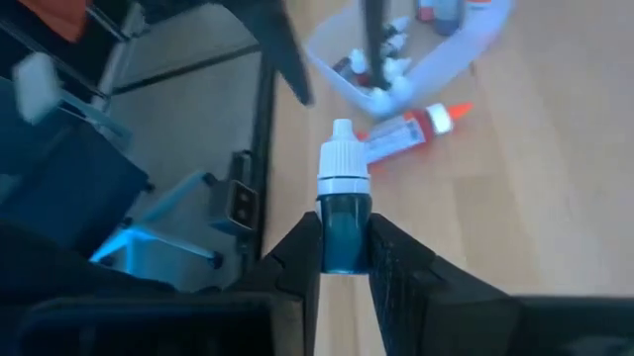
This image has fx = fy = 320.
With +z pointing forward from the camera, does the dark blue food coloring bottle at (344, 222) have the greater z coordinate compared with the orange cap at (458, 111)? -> no
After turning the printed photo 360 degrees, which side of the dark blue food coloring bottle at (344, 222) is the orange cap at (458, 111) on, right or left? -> right
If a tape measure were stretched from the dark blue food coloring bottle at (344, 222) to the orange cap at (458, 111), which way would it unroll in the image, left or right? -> right
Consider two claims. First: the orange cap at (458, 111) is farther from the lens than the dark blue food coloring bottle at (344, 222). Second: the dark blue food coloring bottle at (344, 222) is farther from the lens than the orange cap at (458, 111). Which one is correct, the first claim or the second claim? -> the first claim
